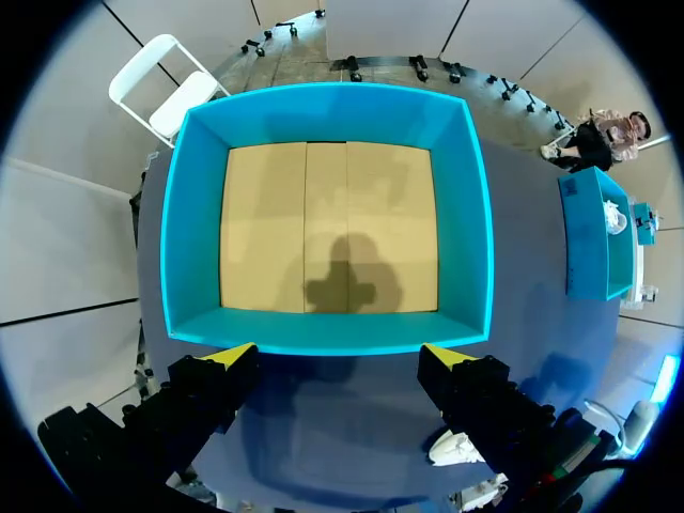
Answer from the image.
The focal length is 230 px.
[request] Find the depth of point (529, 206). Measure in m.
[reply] 0.347 meters
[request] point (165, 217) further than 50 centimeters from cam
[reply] no
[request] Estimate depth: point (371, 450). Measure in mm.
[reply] 343 millimeters
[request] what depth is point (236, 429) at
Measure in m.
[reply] 0.342 meters
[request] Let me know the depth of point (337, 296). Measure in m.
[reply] 0.339 meters
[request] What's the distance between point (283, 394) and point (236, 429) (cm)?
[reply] 16.6 centimeters
